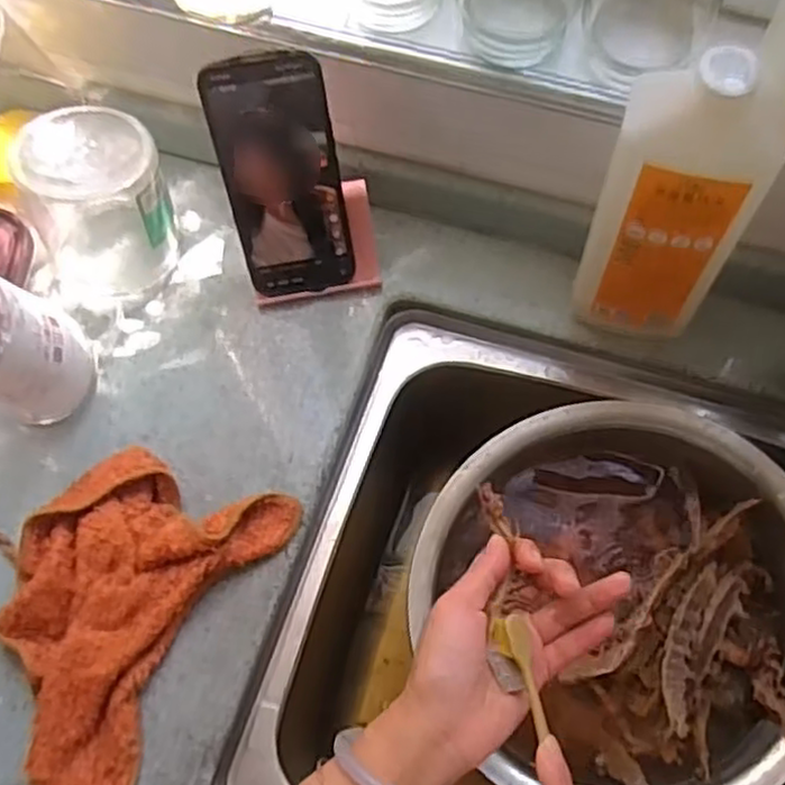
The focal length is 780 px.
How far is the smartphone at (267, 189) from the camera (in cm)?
53.8
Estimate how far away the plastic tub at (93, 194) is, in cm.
56.9
